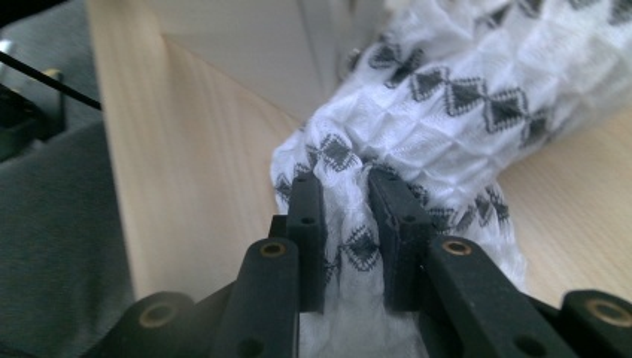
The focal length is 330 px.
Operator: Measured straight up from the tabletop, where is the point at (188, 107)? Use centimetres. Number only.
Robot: 0.0
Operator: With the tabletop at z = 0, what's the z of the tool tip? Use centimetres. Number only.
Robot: 1.7
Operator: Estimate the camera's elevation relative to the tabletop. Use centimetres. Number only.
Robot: 12.2
